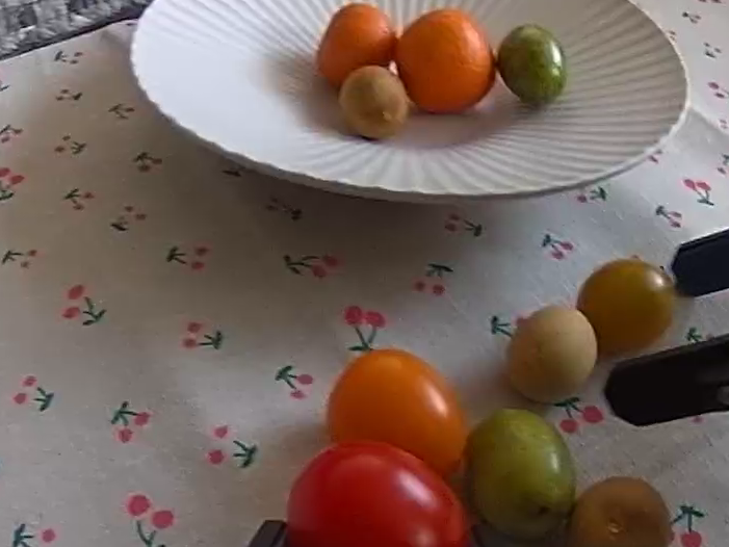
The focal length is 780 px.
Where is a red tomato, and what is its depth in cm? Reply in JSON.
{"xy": [375, 530], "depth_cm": 13.0}
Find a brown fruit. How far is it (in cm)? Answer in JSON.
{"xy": [618, 527], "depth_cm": 17.5}
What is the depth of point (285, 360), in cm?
22.5
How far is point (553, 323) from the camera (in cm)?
21.3
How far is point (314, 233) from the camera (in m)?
0.257
